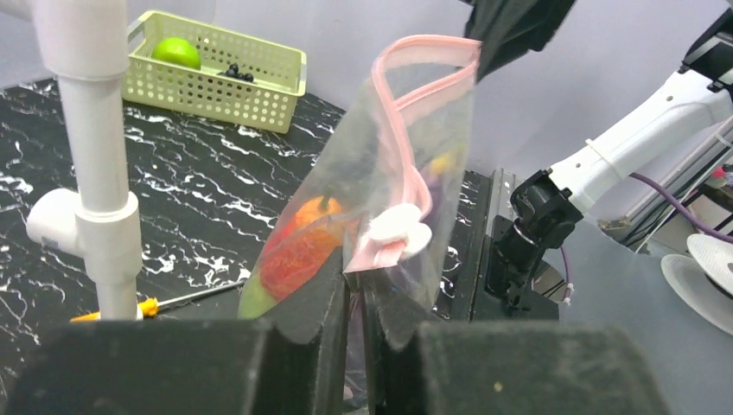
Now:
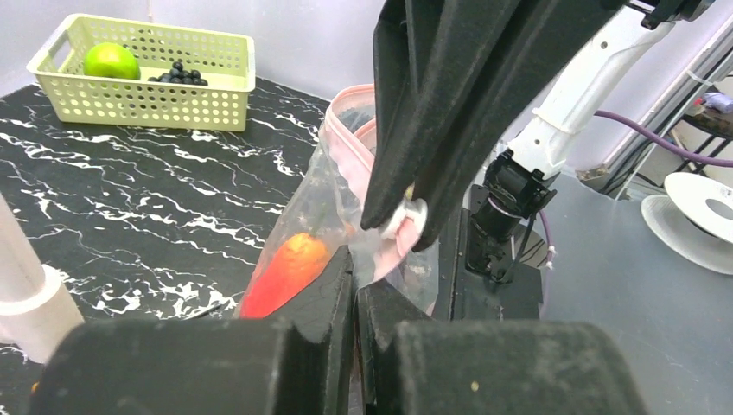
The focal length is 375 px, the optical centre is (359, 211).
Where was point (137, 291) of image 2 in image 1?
[172, 256]
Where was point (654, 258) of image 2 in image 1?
[672, 314]
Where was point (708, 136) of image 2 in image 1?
[728, 214]
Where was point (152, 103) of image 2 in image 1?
[209, 94]
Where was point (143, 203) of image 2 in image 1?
[187, 180]
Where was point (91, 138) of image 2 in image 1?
[147, 117]
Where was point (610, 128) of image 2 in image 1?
[635, 182]
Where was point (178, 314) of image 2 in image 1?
[208, 283]
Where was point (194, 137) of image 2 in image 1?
[240, 131]
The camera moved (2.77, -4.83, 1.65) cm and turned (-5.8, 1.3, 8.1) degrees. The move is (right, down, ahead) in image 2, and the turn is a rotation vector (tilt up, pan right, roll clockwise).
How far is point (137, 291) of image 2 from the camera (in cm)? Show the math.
Same point in image 1: (172, 256)
Lens distortion: small
With the camera's turn undone = (172, 256) rotated by (5.8, -1.3, -8.1) degrees = (169, 245)
Parallax in y = 245 - 291 = -46 px
Pixels from centre = 245 - 211 = 34 px
Depth = (focal length × move down - pixels from centre × move ahead) / parallax = (375 × (-4.83) - 34 × 1.65) / (-46) = (-1811.25 - 56.1) / (-46) = -1867.35 / (-46) = 40.6 cm
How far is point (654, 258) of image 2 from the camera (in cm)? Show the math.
Same point in image 1: (672, 314)
Lens distortion: small
With the camera's turn undone = (672, 314) rotated by (5.8, -1.3, -8.1) degrees = (661, 230)
Parallax in y = 230 - 258 = -28 px
Pixels from centre = 230 - 211 = 19 px
Depth = (focal length × move down - pixels from centre × move ahead) / parallax = (375 × (-4.83) - 19 × 1.65) / (-28) = (-1811.25 - 31.35) / (-28) = -1842.6 / (-28) = 65.8 cm
